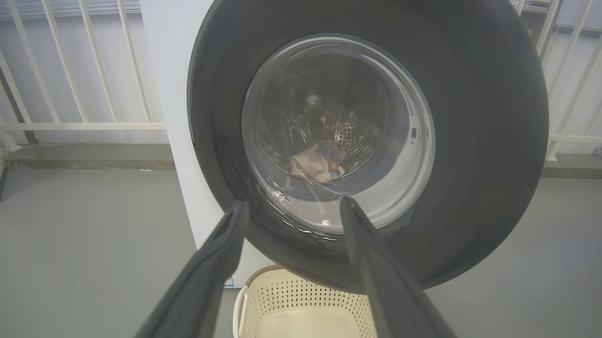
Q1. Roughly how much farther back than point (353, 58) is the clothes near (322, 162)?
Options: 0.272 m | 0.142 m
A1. 0.142 m

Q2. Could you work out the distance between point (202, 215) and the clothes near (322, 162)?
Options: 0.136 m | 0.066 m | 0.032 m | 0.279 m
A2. 0.279 m

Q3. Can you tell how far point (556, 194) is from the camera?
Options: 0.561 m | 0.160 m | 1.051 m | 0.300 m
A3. 1.051 m

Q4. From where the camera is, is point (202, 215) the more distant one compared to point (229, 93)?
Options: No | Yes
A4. Yes

